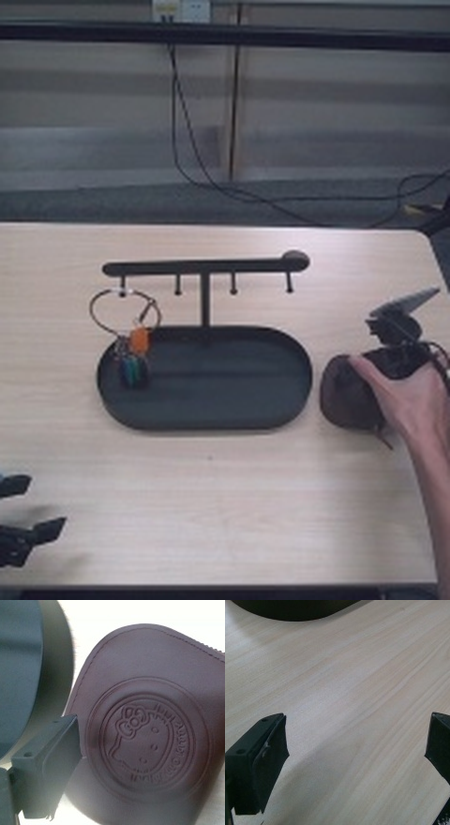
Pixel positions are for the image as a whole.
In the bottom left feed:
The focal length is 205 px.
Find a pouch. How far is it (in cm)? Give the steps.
Location: (153, 736)
Endpoints: (70, 695), (220, 767)
Size in pixels = sqrt((220 - 70)**2 + (767 - 695)**2) = 166 px
Real size ~ 7.9 cm
Distance from the camera = focal length * real size / size in pixels = 205 * 7.9 / 166 = 9.8 cm
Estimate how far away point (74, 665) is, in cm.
13.6
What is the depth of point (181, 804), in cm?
9.9
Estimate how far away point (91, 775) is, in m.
0.106
